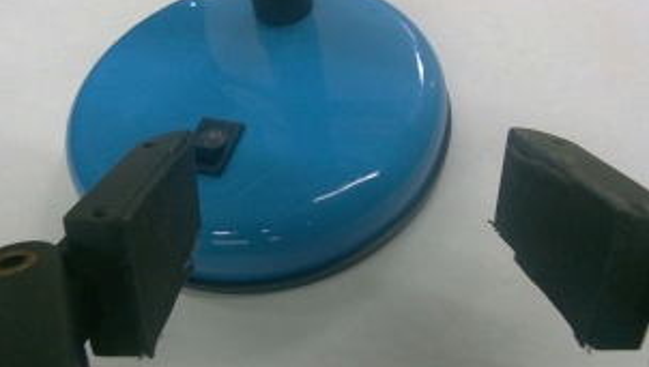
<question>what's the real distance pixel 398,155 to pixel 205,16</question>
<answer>I get 10 cm.</answer>
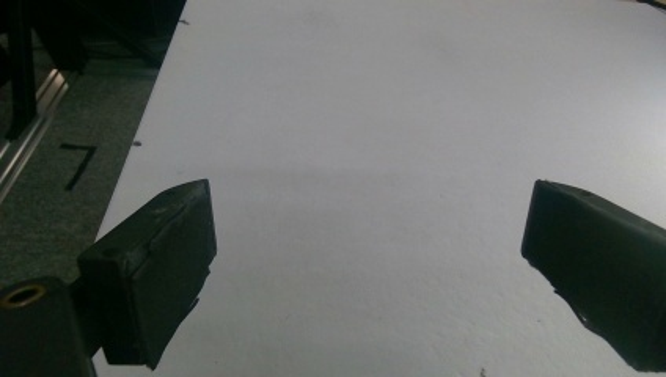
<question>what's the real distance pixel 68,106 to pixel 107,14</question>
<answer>I get 34 cm.</answer>
